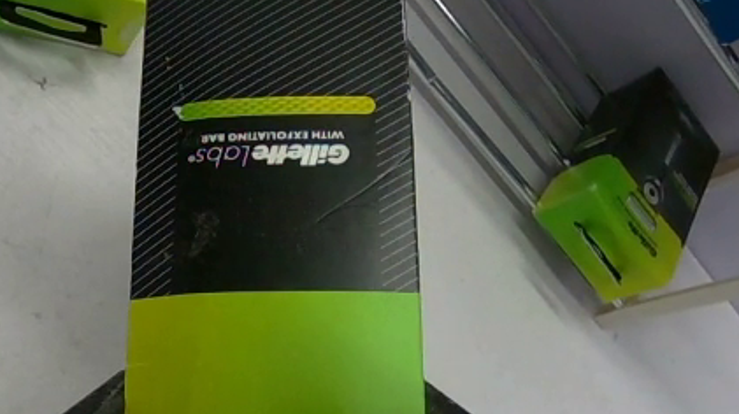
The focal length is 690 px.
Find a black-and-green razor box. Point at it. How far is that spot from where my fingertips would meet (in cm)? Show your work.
Where the fingertips would meet: pixel (258, 378), depth ≈ 14.9 cm
Black-and-green razor box: pixel (620, 209), depth ≈ 49.8 cm
Forward = object depth - fingertip depth = 49.8 - 14.9 = 34.9 cm
Right of the fingertips ≈ 25.5 cm
Down from the fingertips ≈ -7.8 cm
Total distance = √(forward² + right² + down²) = √(34.9² + 25.5² + (-7.8)²) = 43.9 cm
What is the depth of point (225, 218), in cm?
12.8
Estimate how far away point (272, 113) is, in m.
0.134
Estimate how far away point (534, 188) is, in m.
0.570
